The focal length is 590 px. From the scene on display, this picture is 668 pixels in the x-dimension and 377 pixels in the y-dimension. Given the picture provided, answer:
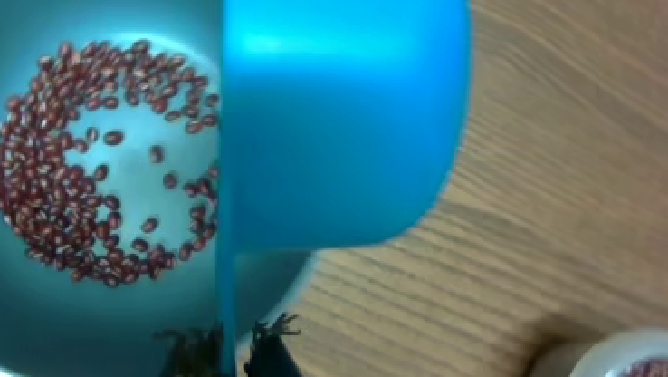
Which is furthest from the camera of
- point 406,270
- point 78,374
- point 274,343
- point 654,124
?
point 654,124

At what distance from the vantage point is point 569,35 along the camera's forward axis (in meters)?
0.35

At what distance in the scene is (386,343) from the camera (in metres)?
0.33

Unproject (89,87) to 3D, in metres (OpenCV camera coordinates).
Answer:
(-0.110, -0.045, 0.250)

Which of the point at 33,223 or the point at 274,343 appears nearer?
the point at 274,343

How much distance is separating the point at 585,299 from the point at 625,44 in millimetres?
148

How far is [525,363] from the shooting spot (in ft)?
1.12

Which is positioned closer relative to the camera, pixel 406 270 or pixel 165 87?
pixel 165 87

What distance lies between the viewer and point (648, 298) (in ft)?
1.18

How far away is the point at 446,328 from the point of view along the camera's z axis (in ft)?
1.09

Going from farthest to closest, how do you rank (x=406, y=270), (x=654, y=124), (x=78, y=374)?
(x=654, y=124) > (x=406, y=270) > (x=78, y=374)

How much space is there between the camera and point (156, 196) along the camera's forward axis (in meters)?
0.26

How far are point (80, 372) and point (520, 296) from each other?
0.24m

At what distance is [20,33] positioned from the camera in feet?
0.74

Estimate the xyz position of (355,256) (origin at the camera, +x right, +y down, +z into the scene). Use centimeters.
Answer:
(1.0, 3.6, 32.3)

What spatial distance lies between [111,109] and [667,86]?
1.031 ft

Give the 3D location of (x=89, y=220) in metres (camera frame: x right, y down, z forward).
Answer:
(-0.109, 0.015, 0.251)

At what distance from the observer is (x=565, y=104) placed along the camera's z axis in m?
0.35

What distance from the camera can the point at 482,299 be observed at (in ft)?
1.11

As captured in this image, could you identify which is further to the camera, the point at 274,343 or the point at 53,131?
the point at 53,131

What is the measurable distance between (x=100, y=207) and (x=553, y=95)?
0.26 m

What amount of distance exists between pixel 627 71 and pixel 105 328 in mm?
317

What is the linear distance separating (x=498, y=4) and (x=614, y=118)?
3.66 inches
